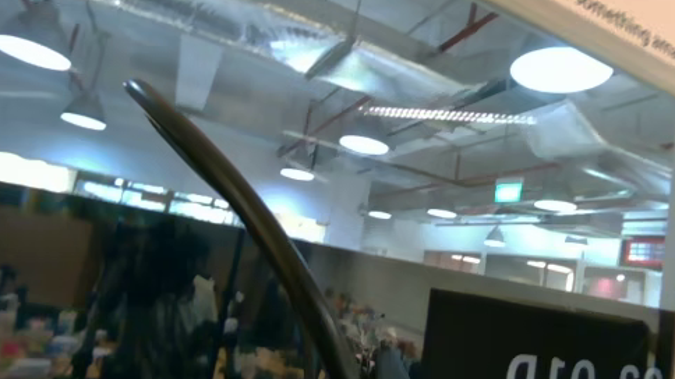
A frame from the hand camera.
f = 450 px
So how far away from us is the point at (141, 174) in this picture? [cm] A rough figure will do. 61 centimeters
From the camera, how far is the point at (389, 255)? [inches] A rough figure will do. 28 inches
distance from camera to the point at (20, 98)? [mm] 579 millimeters
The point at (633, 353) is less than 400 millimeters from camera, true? no
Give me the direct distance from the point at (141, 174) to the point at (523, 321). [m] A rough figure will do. 0.65 meters
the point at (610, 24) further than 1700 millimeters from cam no
